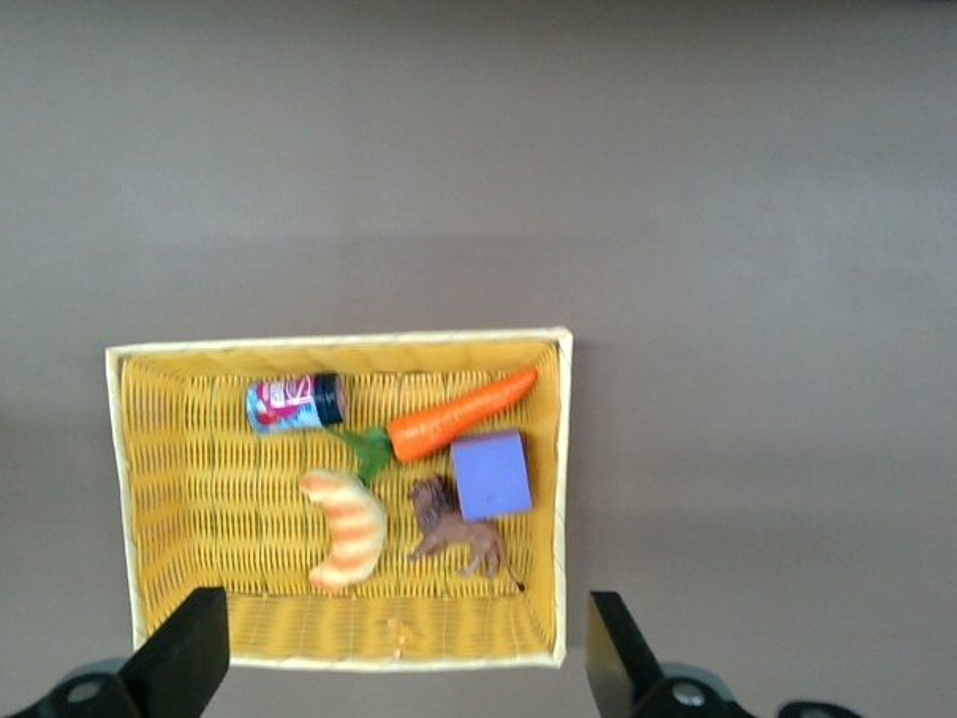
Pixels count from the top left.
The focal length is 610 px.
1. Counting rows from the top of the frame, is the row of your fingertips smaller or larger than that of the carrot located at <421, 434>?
Larger.
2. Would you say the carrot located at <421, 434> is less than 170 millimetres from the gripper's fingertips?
No.
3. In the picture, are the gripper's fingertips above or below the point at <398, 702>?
Above.
